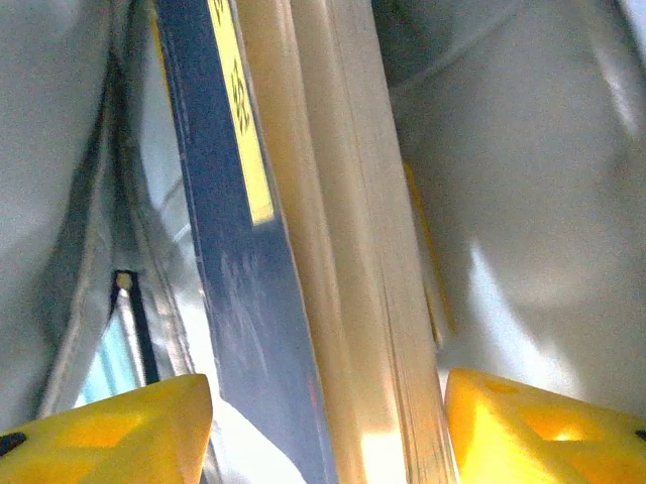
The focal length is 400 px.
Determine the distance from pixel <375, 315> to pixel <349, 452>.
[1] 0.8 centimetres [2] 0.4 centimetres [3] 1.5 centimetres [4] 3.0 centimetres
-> 4
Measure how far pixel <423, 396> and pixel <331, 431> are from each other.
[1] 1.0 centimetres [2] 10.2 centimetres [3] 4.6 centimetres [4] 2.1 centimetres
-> 4
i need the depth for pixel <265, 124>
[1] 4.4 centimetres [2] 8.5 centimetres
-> 2
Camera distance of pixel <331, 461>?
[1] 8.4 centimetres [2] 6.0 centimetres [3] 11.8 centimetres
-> 1
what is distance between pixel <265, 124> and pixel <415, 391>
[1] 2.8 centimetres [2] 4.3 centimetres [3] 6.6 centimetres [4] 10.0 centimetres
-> 3
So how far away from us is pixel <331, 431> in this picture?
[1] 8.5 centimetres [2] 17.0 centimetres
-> 1
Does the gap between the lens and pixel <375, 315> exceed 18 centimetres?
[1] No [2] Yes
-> 1
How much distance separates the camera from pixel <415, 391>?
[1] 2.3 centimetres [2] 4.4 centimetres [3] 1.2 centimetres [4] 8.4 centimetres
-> 4
